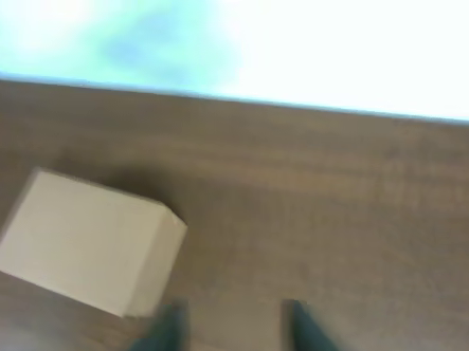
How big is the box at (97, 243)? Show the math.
Real size ≈ 22.5 cm
Edge pixels: (11, 211), (171, 271)
Size in the image = √((171 - 11)² + (271 - 211)²) = 171 px
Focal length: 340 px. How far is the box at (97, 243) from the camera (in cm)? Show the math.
Distance from the camera = focal length × real size / size in the image = 340 × 22.5 / 171 = 44.7 cm
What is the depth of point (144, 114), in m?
0.61
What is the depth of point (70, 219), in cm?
43.6
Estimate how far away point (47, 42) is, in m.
0.55
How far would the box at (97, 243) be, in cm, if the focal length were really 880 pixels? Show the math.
Distance from the camera = focal length × real size / size in the image = 880 × 22.5 / 171 = 115.8 cm
